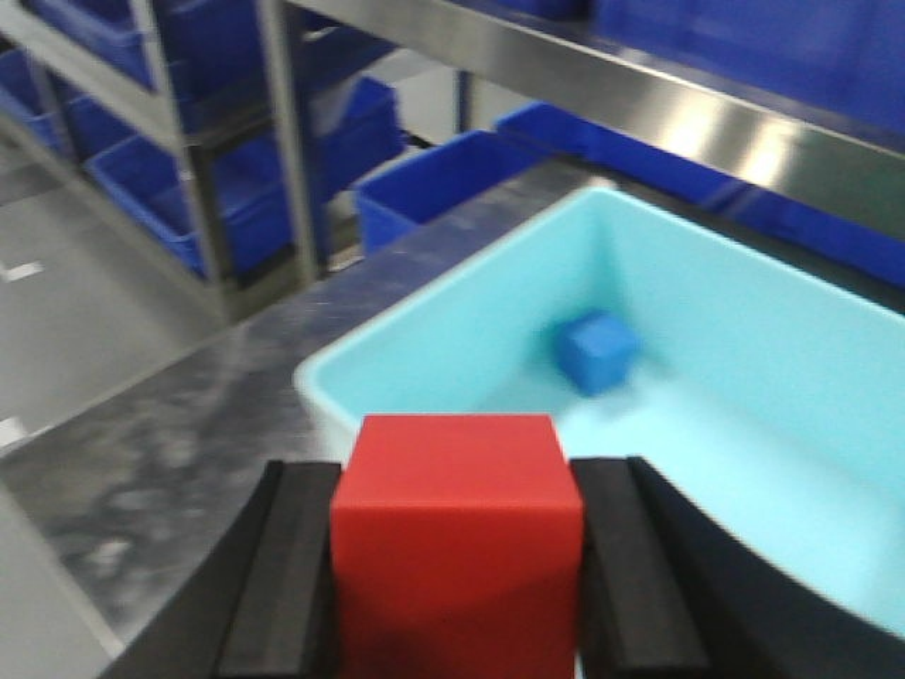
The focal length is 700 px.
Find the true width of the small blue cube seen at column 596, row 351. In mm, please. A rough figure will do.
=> approx. 52 mm
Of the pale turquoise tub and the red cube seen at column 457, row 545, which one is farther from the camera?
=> the pale turquoise tub
